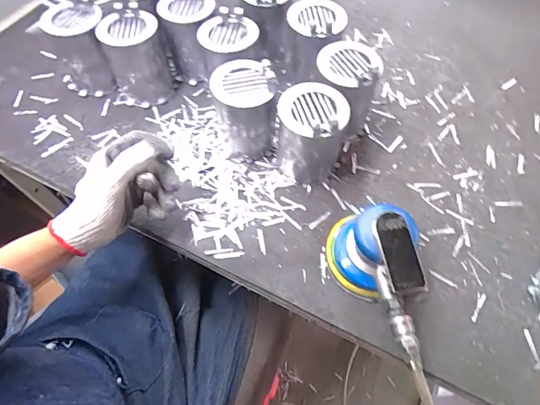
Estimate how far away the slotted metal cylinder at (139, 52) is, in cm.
58.7
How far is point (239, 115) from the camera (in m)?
0.485
